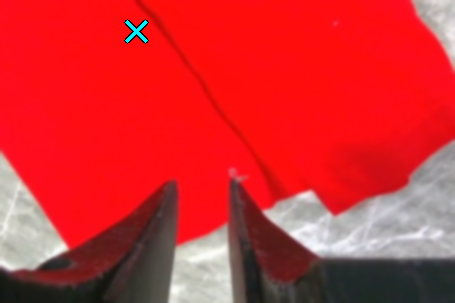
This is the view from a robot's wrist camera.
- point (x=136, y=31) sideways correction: left: 0.039 m
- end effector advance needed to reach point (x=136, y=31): 0.106 m
